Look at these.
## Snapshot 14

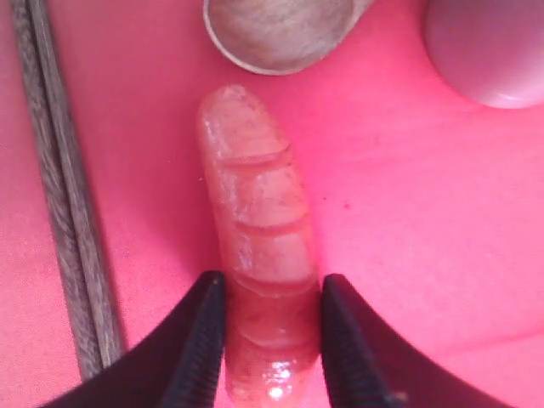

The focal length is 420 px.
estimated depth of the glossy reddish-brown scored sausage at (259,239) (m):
0.109
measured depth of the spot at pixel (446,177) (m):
0.145
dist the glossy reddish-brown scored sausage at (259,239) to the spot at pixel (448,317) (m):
0.073
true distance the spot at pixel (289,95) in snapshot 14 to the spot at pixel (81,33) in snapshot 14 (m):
0.075
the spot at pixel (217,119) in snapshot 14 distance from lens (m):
0.116
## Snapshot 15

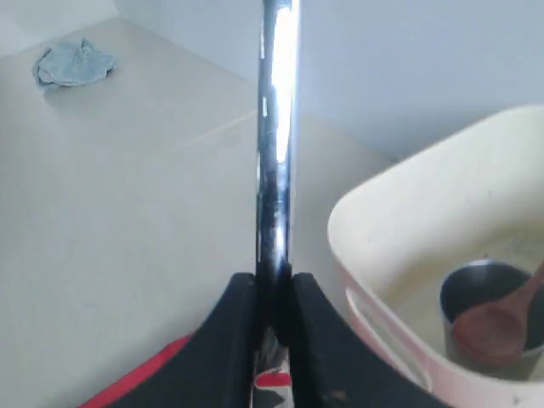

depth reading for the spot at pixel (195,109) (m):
0.831
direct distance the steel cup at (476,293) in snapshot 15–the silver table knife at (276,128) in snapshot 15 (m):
0.296
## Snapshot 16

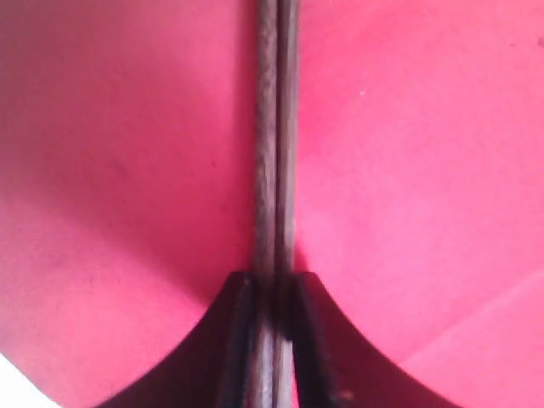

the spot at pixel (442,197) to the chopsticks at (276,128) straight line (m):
0.055
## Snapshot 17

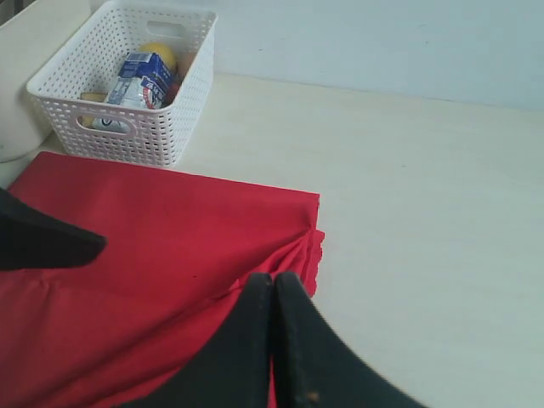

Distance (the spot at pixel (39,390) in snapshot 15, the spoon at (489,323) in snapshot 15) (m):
0.403
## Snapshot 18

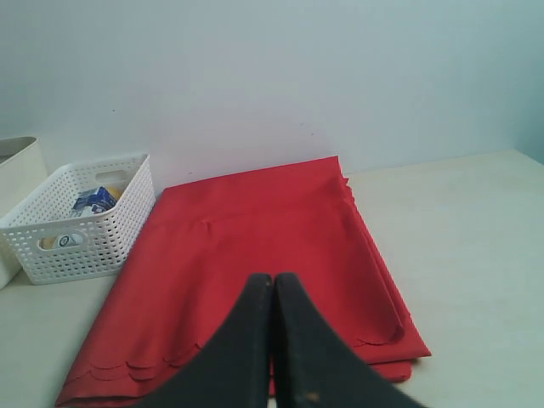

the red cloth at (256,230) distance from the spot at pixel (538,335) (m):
0.325
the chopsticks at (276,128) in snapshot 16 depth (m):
0.114
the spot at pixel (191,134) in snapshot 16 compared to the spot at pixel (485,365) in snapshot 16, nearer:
spot at pixel (191,134) in snapshot 16
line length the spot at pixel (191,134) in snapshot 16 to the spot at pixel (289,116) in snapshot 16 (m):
0.028
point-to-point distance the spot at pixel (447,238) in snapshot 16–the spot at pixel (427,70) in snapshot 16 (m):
0.051
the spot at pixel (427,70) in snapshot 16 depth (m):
0.119
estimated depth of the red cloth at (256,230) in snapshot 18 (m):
0.560
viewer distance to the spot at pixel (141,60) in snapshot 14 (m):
0.146
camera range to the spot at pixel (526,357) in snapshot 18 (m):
0.344
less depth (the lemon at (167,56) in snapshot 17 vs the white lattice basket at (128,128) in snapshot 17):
white lattice basket
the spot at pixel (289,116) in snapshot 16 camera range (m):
0.113
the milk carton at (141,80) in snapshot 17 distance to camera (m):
0.471
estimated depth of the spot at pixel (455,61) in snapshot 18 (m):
0.634
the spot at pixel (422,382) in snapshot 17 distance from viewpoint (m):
0.330
